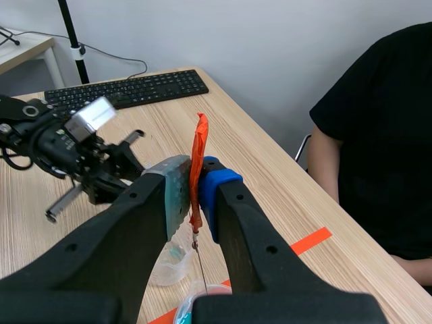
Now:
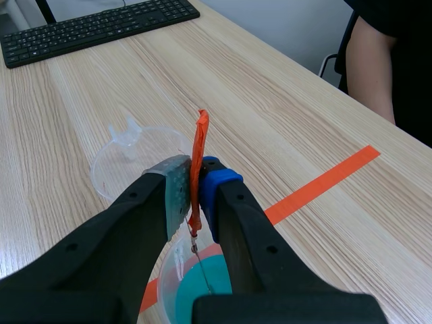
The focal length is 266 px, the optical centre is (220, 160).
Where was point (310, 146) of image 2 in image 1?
[281, 223]
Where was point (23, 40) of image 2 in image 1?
[64, 97]
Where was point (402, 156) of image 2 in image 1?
[347, 238]
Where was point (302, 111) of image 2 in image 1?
[279, 191]
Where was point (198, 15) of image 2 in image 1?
[207, 92]
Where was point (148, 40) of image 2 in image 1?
[164, 110]
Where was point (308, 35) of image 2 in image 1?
[295, 112]
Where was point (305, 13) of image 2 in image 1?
[294, 95]
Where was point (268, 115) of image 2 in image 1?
[253, 192]
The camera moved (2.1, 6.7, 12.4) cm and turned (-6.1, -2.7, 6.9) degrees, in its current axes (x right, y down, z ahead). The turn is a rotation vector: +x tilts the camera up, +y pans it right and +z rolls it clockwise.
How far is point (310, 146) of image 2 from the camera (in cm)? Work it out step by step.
Same point in image 1: (281, 223)
Lens distortion: small
Corrected for the turn = (281, 223) rotated by (6.1, 2.7, -6.9) degrees = (299, 186)
Disparity in y = 186 − 146 = 40 px
Pixels from centre = 186 − 160 = 26 px
Depth = (focal length × move down − pixels from centre × move ahead) ÷ disparity = (266 × 6.7 − 26 × 12.4) ÷ 40 = (1782.2 − 322.4) ÷ 40 = 1459.8 ÷ 40 = 36.5 cm
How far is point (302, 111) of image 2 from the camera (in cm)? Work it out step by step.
Same point in image 1: (279, 191)
Lens distortion: small
Corrected for the turn = (279, 191) rotated by (6.1, 2.7, -6.9) degrees = (294, 155)
Disparity in y = 155 − 111 = 44 px
Pixels from centre = 155 − 160 = -5 px
Depth = (focal length × move down − pixels from centre × move ahead) ÷ disparity = (266 × 6.7 − (-5) × 12.4) ÷ 44 = (1782.2 − (-62)) ÷ 44 = 1844.2 ÷ 44 = 41.9 cm
